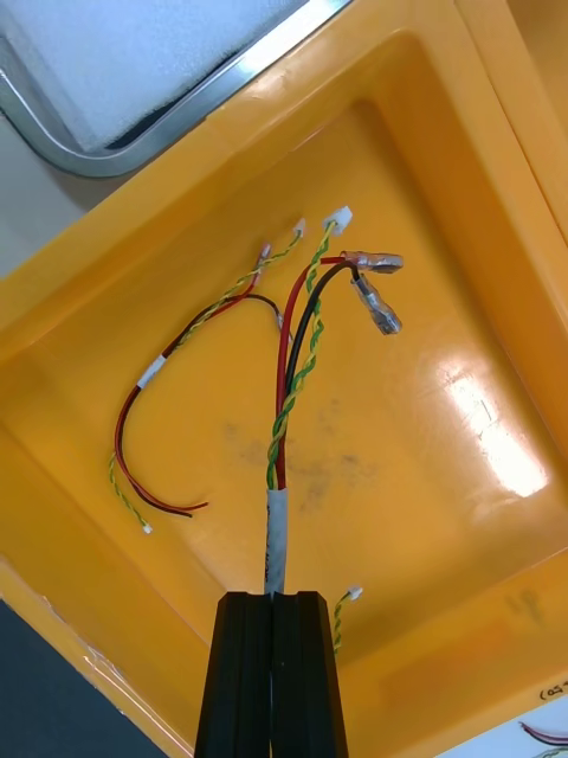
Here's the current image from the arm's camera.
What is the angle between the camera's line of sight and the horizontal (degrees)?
About 72°.
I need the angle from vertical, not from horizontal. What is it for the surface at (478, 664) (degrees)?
About 0°.
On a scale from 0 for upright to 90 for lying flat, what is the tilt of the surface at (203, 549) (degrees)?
About 90°.
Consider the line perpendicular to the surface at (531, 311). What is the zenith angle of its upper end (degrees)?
About 87°.
